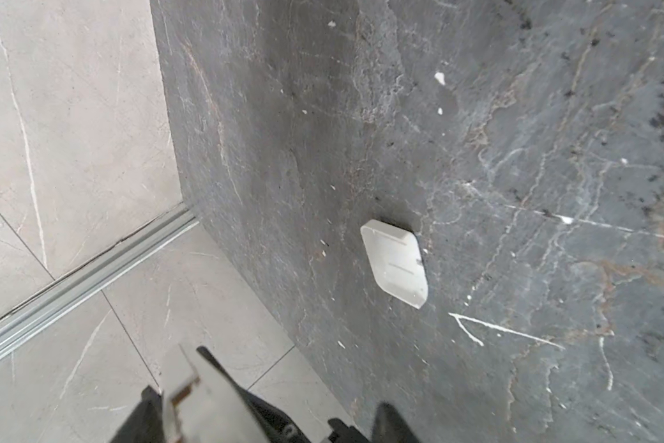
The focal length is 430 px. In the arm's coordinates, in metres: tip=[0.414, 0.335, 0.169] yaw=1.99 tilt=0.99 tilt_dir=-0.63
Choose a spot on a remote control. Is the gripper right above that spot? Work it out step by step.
Remote control: at (239, 429)
Going straight down, the gripper lands at: (603, 111)
Error right in the image ~ 0.003 m
Error up in the image ~ 0.026 m (measured in the arm's xy plane; from this camera angle, the point appears below the landing spot)
Image right, in the arm's axes = (cos(yaw), sin(yaw)) = (cos(1.99), sin(1.99)) = (-0.407, 0.913)
Image up, in the arm's axes = (-sin(yaw), cos(yaw)) = (-0.913, -0.407)
Move = error right * image right + error up * image up = 0.003 * (-0.407, 0.913) + 0.026 * (-0.913, -0.407) = (-0.025, -0.008) m
Goal = tip + move = (0.414, 0.335) + (-0.025, -0.008) = (0.389, 0.327) m
Distance to move = sqrt((-0.025)**2 + (-0.008)**2) = 0.026 m
Lined up (within 0.02 m)? 0.026 >= 0.02, so no
